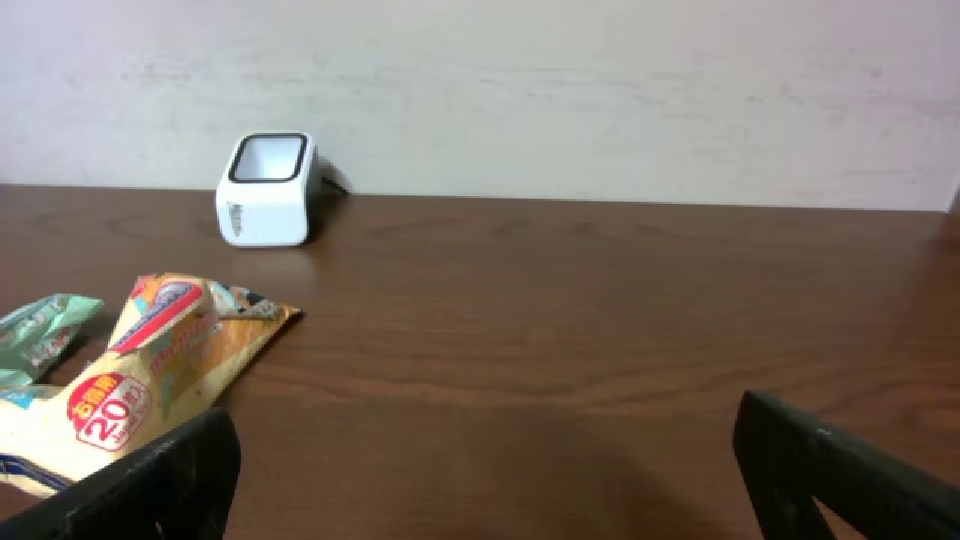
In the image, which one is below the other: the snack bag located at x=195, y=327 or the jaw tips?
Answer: The jaw tips.
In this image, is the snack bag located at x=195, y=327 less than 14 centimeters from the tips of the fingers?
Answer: No.
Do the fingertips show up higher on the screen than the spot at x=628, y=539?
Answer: Yes.
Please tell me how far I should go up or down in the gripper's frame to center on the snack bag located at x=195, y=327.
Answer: Down 9.1 centimeters.
